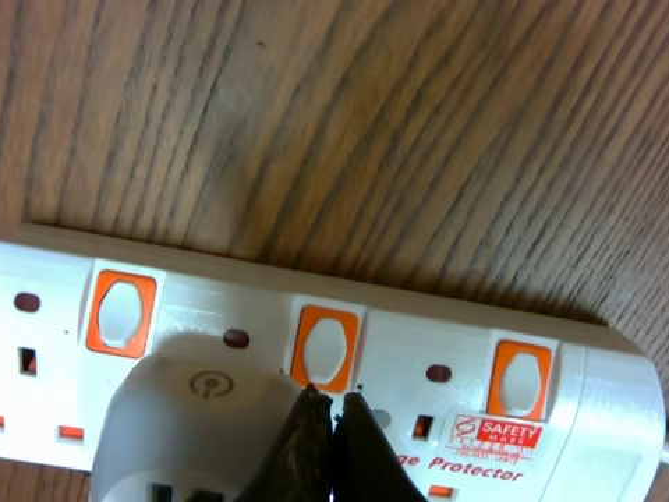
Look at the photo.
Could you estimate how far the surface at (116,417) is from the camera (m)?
The camera is 0.097 metres from the surface at (116,417).
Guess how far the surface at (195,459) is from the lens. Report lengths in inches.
Approximately 3.5 inches.
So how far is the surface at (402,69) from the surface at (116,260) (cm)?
Roughly 9.2 centimetres in a straight line.
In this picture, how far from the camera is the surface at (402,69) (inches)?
4.8 inches, roughly.
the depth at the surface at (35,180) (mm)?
Looks like 132 millimetres.
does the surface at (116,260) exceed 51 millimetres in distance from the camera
Yes.
